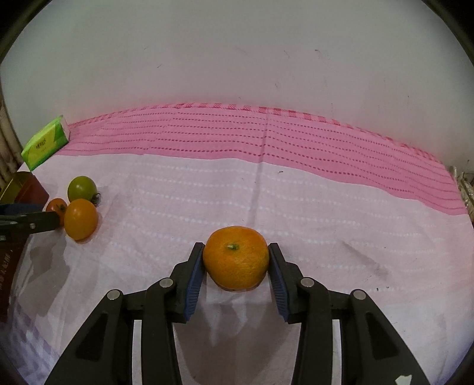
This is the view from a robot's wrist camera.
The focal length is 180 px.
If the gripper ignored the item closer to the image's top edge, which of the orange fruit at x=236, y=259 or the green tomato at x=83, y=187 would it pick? the orange fruit
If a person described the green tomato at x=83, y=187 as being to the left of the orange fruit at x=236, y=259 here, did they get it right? yes
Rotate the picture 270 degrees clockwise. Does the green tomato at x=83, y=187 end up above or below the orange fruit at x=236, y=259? below
